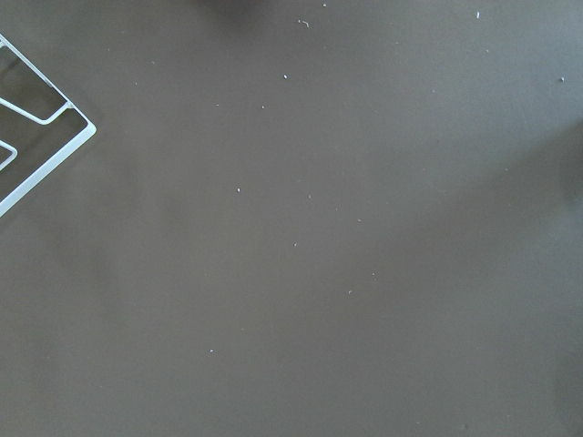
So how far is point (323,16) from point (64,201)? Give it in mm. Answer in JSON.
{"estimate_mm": 278}
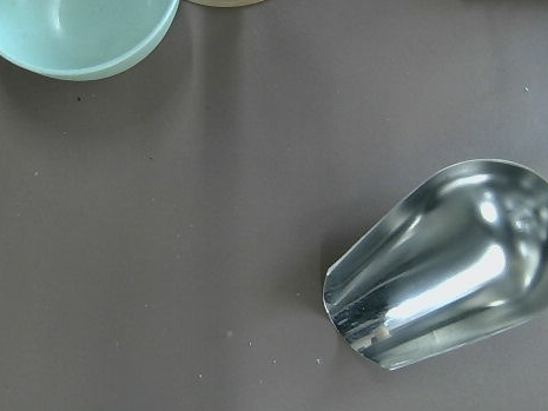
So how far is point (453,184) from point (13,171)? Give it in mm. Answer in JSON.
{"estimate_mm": 283}
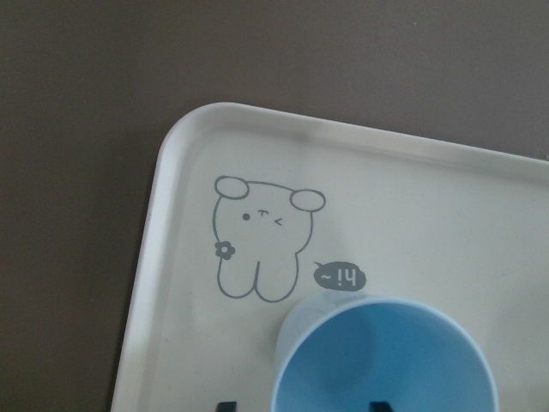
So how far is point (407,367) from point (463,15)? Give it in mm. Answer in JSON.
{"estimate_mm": 203}
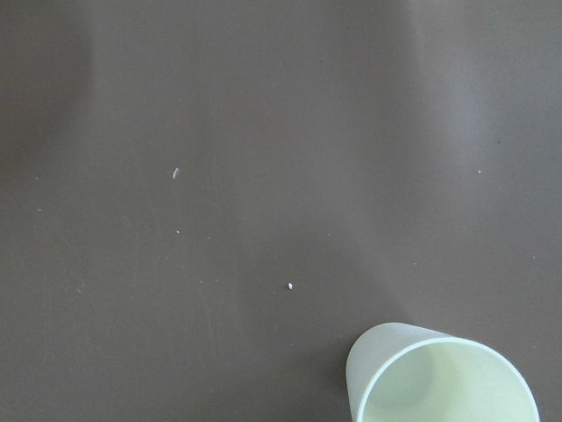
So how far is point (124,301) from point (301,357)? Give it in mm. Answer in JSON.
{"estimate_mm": 114}
